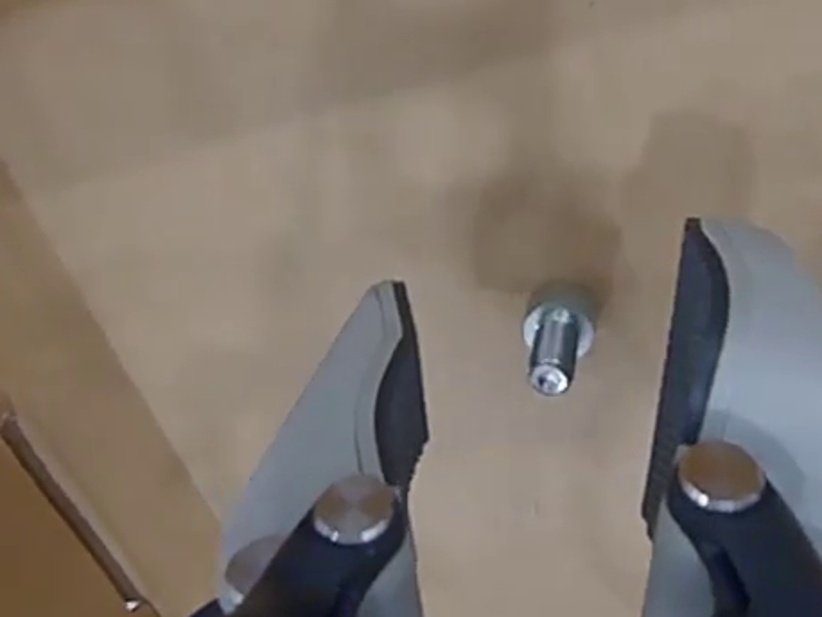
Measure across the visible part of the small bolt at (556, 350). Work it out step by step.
Physical size: about 1.9 cm
Opposite edges: (551, 394), (564, 284)
Apparent size = sqrt((564 - 551)^2 + (394 - 284)^2) = 111 px
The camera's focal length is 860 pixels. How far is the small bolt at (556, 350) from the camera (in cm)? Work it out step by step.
Depth = focal length * physical size / apparent size = 860 * 1.9 / 111 = 14.7 cm
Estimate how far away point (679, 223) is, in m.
0.139
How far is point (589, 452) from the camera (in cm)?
16.2
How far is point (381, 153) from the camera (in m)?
0.139
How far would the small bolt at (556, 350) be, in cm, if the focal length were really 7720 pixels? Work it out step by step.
Depth = focal length * physical size / apparent size = 7720 * 1.9 / 111 = 132.1 cm
